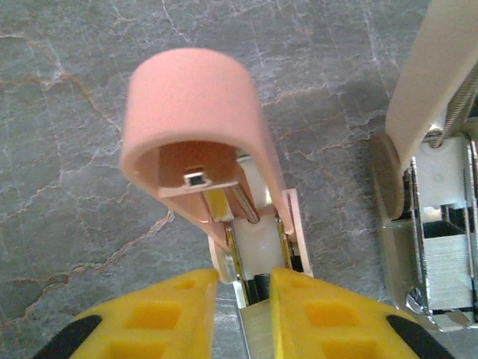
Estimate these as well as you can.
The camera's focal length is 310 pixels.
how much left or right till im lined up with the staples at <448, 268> 5.8 centimeters to the right.
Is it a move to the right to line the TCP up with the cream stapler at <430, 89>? Yes.
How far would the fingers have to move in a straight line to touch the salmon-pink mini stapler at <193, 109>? About 6.6 centimeters.
